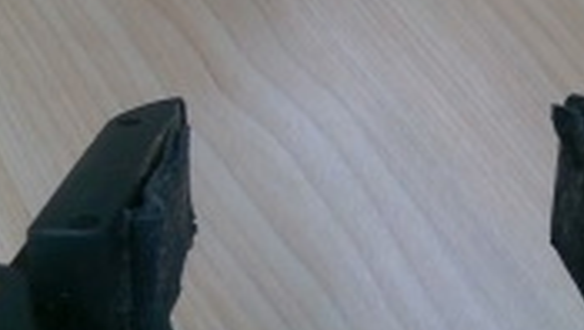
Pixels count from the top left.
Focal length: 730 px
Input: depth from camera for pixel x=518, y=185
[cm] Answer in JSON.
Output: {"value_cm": 24.5}
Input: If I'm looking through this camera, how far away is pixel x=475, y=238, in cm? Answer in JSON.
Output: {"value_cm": 23.5}
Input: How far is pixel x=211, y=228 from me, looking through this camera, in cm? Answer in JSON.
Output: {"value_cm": 22.2}
